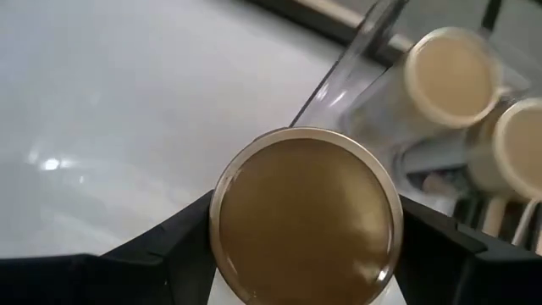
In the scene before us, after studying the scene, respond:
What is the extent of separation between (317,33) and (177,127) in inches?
6.78

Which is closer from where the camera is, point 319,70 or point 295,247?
point 295,247

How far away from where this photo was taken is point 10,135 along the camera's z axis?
23.9cm

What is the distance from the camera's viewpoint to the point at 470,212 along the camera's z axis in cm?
26.6

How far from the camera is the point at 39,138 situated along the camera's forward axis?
0.241m

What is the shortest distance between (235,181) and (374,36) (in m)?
0.248

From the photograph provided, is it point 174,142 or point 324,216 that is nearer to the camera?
point 324,216

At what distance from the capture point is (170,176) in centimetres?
24.7

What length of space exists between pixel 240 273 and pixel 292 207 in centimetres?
2.4

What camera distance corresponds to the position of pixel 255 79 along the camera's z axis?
0.272 m

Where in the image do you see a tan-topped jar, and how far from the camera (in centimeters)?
(305, 212), 8.2 centimeters

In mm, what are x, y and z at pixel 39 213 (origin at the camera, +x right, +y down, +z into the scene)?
(-199, 51, 230)

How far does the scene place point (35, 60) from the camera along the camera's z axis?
9.94 inches

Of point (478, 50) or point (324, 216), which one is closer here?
point (324, 216)

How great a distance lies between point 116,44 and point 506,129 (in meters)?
0.322

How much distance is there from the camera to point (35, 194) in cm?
23.3

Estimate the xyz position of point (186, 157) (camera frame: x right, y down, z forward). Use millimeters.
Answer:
(-80, 3, 252)

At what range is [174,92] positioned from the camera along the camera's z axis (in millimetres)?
261
